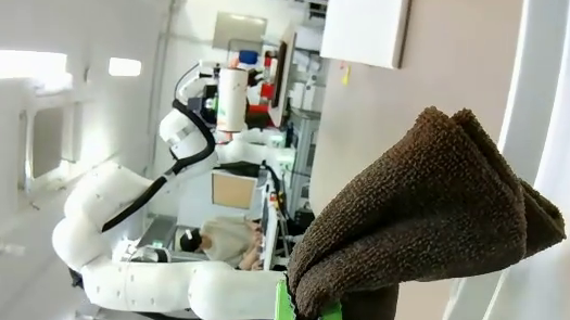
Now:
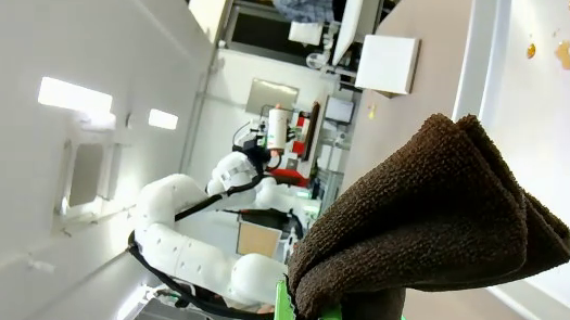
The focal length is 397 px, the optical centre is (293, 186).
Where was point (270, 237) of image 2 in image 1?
[246, 185]
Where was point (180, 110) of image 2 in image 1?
[143, 54]
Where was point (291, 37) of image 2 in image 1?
out of view
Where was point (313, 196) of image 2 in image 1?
[286, 144]
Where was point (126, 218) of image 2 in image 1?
[97, 176]
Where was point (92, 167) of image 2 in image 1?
[53, 132]
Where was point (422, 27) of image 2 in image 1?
out of view
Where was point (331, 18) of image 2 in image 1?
out of view
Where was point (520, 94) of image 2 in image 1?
out of view
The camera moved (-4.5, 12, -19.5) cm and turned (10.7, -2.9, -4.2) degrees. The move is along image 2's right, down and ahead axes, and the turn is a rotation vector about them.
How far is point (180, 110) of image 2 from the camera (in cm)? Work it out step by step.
Same point in image 1: (143, 54)
Lens distortion: too large to triangulate
Estimated depth ~ 527.2 cm
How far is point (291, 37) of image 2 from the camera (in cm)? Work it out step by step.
Same point in image 1: out of view, so can't triangulate
Estimated depth ~ 539.1 cm
